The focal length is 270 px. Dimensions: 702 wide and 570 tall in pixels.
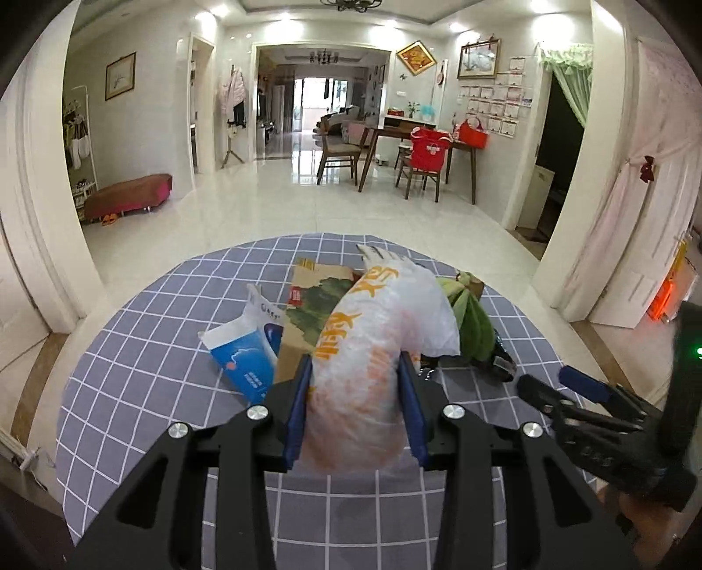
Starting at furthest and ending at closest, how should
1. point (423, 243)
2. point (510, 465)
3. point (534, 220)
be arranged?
point (534, 220), point (423, 243), point (510, 465)

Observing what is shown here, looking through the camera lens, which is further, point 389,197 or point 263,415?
point 389,197

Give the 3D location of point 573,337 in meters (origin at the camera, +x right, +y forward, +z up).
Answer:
(1.403, 1.284, -0.275)

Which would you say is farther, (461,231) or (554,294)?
(461,231)

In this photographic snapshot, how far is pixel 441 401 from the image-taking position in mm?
86

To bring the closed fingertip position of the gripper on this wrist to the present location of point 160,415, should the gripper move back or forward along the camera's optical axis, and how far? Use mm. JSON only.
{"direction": "forward", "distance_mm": 41}

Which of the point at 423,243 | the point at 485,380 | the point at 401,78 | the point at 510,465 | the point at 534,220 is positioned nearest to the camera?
the point at 510,465

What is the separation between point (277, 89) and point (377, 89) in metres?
1.82

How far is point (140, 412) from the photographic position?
0.547 feet

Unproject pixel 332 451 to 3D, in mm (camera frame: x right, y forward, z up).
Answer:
(-8, 98, -65)

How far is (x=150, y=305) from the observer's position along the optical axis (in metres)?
0.27

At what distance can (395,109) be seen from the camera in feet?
11.73

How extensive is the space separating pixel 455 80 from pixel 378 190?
226.6 centimetres

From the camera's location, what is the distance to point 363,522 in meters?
0.13

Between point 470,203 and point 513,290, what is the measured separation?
71.62 inches

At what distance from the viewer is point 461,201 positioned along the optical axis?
9.925 feet

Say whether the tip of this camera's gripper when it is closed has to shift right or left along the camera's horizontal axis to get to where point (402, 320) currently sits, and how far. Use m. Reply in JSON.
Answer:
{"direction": "right", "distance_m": 0.023}

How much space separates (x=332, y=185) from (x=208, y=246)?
1.73 m

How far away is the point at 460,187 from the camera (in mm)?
3192

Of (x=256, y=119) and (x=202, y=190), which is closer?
(x=202, y=190)

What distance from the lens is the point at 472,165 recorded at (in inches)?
106.99

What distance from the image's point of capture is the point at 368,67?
3.59 metres

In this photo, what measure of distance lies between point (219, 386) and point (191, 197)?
307.8cm

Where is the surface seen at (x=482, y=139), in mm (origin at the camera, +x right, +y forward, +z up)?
(1512, 2510, 1809)

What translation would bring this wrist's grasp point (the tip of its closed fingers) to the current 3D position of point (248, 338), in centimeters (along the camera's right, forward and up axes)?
(-10.5, 12.4, -0.9)

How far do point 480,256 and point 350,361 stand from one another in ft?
6.91

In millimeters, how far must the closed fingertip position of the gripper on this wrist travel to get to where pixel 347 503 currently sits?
109
